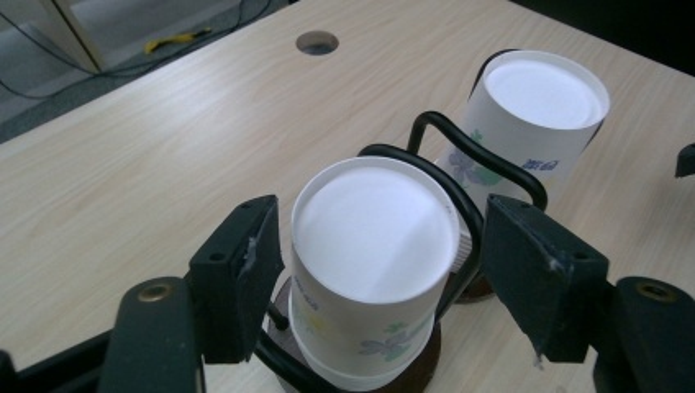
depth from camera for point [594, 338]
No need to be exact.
About 0.07 meters from the camera.
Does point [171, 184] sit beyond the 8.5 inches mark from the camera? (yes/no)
yes
